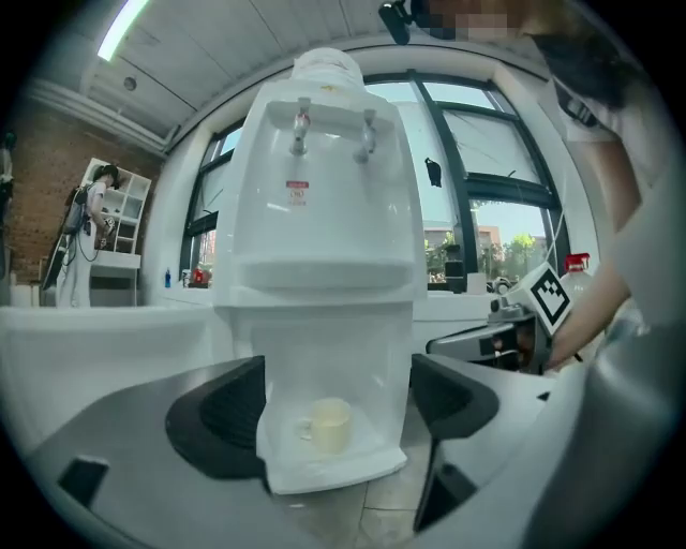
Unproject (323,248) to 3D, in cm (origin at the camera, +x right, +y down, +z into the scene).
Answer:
(-2.6, -3.7, 21.7)

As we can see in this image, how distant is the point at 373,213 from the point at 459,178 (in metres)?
1.01

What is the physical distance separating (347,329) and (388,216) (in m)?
0.19

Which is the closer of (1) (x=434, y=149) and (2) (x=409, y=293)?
(2) (x=409, y=293)

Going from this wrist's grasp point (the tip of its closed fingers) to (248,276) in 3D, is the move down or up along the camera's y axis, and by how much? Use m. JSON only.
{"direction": "up", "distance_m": 0.052}

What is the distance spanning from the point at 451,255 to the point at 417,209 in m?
0.65

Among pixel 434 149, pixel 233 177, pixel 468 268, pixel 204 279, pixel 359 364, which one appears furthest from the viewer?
pixel 204 279

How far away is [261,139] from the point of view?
7.58 inches

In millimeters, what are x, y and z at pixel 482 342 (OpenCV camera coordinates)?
(163, 78, 144)

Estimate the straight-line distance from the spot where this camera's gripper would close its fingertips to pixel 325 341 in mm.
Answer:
137

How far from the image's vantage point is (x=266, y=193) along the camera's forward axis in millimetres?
199

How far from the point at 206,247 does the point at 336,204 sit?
1.94 m

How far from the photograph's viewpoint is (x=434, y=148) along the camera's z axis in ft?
2.99

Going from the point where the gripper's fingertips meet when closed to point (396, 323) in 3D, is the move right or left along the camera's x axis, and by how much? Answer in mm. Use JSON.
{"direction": "right", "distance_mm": 84}

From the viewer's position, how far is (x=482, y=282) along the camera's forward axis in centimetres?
54.0

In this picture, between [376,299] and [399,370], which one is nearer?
[376,299]

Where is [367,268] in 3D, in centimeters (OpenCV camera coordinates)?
(2.8, -0.7, 18.1)

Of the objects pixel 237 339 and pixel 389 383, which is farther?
pixel 389 383

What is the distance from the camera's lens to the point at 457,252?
721mm

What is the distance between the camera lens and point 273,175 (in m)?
0.20

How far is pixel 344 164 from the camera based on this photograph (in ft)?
0.75

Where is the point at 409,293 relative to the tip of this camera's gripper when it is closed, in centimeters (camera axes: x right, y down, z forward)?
(8.8, -2.8, 10.8)

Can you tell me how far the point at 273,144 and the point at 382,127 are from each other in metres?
0.20

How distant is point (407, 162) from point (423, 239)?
0.498 ft

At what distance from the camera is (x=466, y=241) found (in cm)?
74.2

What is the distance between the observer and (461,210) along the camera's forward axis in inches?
30.25

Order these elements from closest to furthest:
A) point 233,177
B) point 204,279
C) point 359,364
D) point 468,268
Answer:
point 233,177
point 359,364
point 468,268
point 204,279
